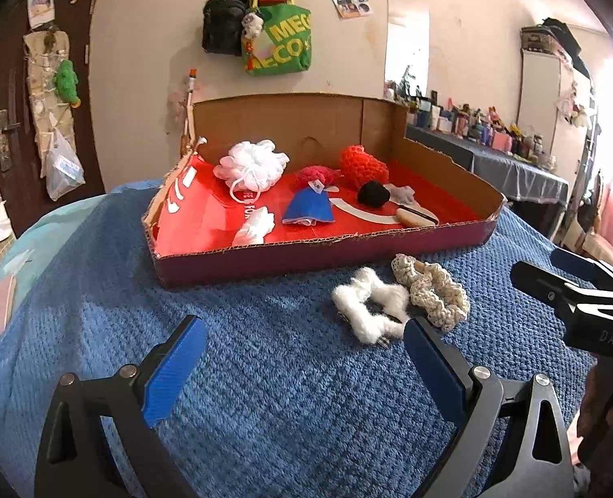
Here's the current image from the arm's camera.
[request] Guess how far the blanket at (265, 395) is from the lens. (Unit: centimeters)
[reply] Its depth is about 12.4 cm.
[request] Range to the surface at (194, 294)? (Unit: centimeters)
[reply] 18.0 cm.
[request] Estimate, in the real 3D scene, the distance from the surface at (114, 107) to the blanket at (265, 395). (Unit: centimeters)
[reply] It's about 159.7 cm.
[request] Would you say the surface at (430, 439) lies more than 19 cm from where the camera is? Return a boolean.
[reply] false
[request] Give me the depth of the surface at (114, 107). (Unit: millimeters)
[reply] Looks like 925 mm.
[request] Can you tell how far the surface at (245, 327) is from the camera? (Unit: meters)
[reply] Around 0.162 m.
